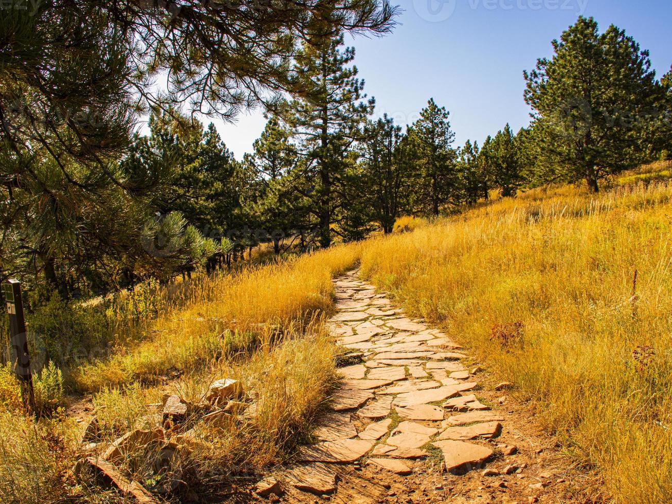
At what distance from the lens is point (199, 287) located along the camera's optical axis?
6.39 m

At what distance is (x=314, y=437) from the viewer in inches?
97.5

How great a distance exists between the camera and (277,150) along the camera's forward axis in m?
16.8

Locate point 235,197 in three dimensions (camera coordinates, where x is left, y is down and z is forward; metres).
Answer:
(5.73, -3.08, 20.11)

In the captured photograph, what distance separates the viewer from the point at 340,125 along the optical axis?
55.6 ft

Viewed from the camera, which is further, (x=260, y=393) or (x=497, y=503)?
(x=260, y=393)

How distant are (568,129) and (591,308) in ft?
44.0

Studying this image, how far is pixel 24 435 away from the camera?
6.30ft

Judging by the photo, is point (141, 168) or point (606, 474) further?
point (141, 168)

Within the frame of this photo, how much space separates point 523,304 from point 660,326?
1304 millimetres

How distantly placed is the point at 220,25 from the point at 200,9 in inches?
9.1

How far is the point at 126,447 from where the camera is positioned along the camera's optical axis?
1.92 m

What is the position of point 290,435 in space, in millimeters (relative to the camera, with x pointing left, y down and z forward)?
(309, 1229, 2384)

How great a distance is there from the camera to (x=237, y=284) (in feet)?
21.6

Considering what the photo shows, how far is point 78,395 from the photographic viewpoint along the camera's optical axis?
3.58 metres

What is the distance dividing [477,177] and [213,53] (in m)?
24.6

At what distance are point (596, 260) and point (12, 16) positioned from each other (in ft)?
18.6

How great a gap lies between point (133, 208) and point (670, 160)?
24.9m

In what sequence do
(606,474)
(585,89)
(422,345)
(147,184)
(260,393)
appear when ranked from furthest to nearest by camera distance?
(585,89)
(422,345)
(147,184)
(260,393)
(606,474)

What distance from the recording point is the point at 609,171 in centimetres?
1382

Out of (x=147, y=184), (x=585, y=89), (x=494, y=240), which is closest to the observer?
(x=147, y=184)

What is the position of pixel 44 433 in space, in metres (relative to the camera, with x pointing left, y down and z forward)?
(1.62, 1.01, 1.96)

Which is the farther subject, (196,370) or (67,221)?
(196,370)
